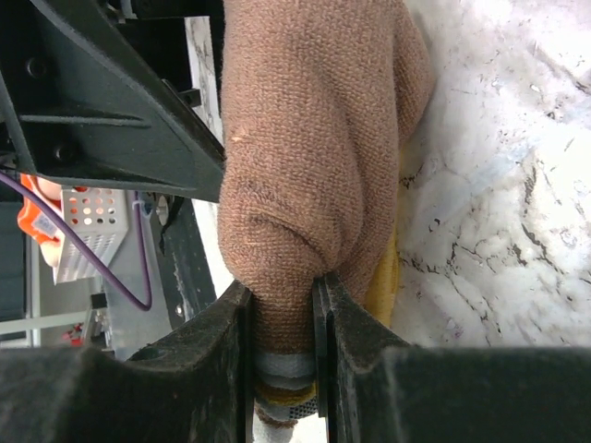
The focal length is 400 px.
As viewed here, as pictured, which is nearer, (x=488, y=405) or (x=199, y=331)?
(x=488, y=405)

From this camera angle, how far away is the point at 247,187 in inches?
4.55

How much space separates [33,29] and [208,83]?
0.627ft

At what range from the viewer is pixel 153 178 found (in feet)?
0.48

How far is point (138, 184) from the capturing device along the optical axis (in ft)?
0.48

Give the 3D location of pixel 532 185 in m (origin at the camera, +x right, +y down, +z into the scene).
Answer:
(0.070, -0.011, 0.115)

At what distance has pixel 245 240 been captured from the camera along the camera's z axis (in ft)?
0.38

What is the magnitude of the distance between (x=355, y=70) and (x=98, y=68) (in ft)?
0.28

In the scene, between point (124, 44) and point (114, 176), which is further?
point (114, 176)

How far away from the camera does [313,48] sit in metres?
0.12

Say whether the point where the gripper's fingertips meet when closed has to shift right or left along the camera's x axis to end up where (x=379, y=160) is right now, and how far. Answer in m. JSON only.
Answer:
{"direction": "right", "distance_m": 0.029}

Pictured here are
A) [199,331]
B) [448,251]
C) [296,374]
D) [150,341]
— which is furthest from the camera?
[150,341]

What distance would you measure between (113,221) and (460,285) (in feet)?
1.77

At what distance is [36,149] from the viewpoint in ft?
0.48

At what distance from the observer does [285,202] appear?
0.374 feet

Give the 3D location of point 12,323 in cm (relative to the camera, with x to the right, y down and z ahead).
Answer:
(-124.9, 45.1, 178.4)

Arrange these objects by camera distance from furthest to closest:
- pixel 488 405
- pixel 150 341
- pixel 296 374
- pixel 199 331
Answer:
1. pixel 150 341
2. pixel 296 374
3. pixel 199 331
4. pixel 488 405

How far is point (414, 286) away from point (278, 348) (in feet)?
0.21

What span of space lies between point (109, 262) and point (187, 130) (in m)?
0.65

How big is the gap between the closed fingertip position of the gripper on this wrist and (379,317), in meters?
0.04

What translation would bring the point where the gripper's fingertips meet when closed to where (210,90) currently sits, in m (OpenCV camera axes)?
(-0.065, -0.122, 0.167)

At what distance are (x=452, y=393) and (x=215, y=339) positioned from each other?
0.190 ft

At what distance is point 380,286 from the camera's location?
0.506 feet

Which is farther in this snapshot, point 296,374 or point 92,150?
point 92,150

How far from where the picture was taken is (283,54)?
0.12 metres

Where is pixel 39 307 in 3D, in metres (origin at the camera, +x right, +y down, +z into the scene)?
(-1.166, 0.394, 1.840)

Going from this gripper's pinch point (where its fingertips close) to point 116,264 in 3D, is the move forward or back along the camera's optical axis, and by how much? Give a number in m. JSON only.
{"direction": "forward", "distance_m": 0.514}
